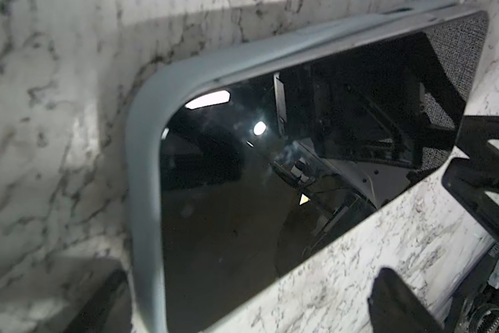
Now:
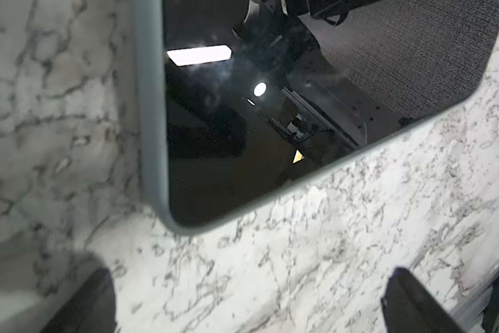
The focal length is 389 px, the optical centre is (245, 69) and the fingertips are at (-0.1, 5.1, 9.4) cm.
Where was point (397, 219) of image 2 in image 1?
[371, 259]
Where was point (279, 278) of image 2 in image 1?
[269, 332]
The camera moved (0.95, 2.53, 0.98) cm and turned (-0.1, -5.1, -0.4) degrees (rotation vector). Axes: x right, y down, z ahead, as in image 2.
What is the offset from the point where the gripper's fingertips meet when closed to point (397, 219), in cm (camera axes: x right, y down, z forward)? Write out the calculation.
Match in image 1: (371, 259)
Lens distortion: small, but non-square pixels can throw off triangulation
Depth by eye ≈ 18.4 cm
Right of the camera ≈ 7.1 cm
Down from the camera ≈ 6.6 cm
From the fingertips = (right, down, depth) - fingertips = (7.1, 6.6, 18.4) - (-0.1, 5.1, 9.4) = (7.2, 1.5, 9.0) cm
Is that point where the fingertips would close? no
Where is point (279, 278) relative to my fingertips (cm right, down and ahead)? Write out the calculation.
Match in image 1: (269, 332)
Lens distortion: small, but non-square pixels can throw off triangulation
Depth by eye ≈ 14.1 cm
Right of the camera ≈ 1.2 cm
Down from the camera ≈ 7.1 cm
From the fingertips = (right, down, depth) - fingertips = (1.2, 7.1, 14.1) - (-0.1, 5.1, 9.4) = (1.3, 2.0, 4.7) cm
Is that point where the fingertips would close? no
